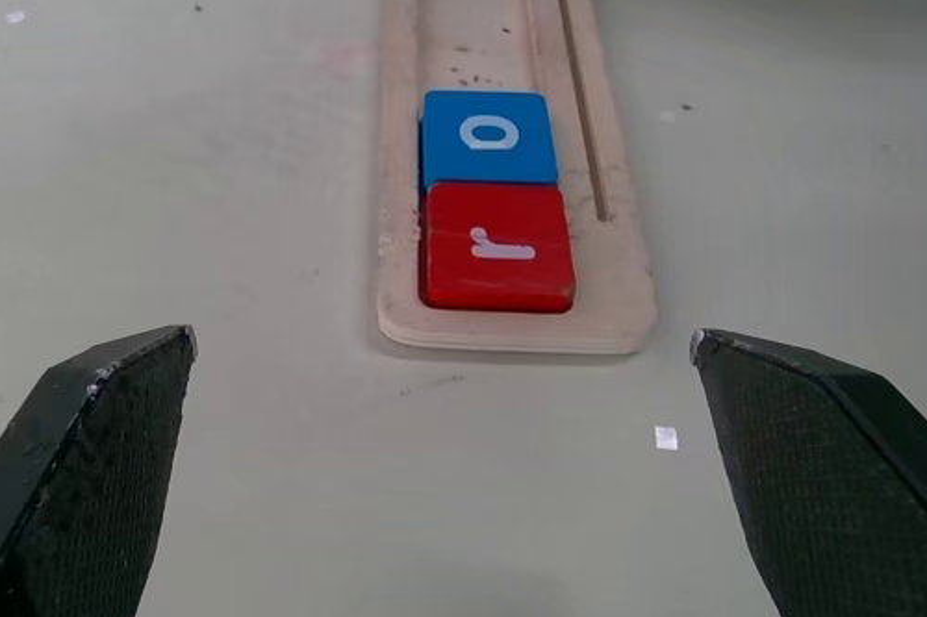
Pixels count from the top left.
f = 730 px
In terms of distance to the camera, which is greater: the red block seen at column 495, row 243 or the wooden tray? The wooden tray
open gripper how much for the blue block seen at column 479, row 136 in mm? About 31 mm
How wide is the red block seen at column 495, row 243 from the gripper's point of view in mm? About 31 mm
